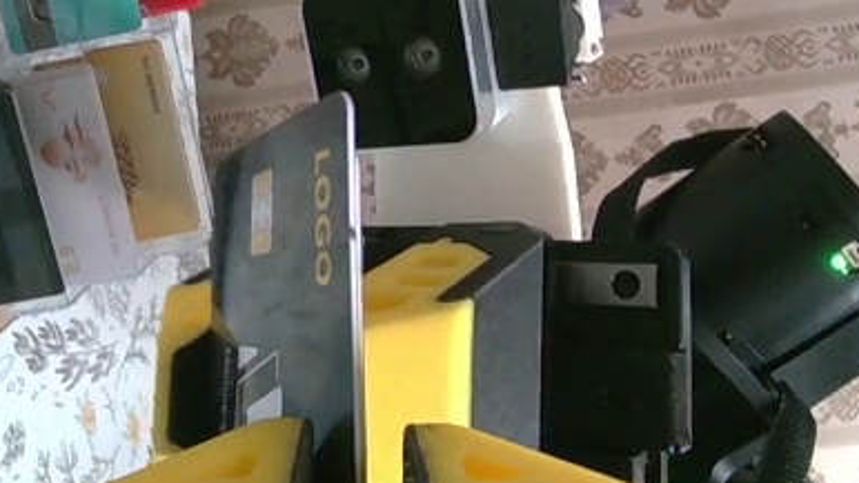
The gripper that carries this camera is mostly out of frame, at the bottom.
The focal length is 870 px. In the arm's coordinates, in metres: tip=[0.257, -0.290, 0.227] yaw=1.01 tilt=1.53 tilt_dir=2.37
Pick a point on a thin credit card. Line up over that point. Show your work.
Thin credit card: pixel (288, 199)
Going straight down, the gripper lands: left of the picture
Error right in the picture ≈ -0.018 m (as if seen from straight overhead; perspective puts the point's pixel right of the landing spot)
Error up in the picture ≈ 0.024 m
Picture right, in the arm's axes = (cos(yaw), sin(yaw)) = (cos(1.01), sin(1.01)) = (0.532, 0.847)
Picture up, in the arm's axes = (-sin(yaw), cos(yaw)) = (-0.847, 0.532)
Move = error right × picture right + error up × picture up = -0.018 × (0.532, 0.847) + 0.024 × (-0.847, 0.532) = (-0.030, -0.002) m
Target = tip + move = (0.257, -0.290) + (-0.030, -0.002) = (0.227, -0.292) m
Length of the move = √((-0.030)² + (-0.002)²) = 0.030 m
Lined up before moving (within 0.02 m)? 0.030 ≥ 0.02, so no
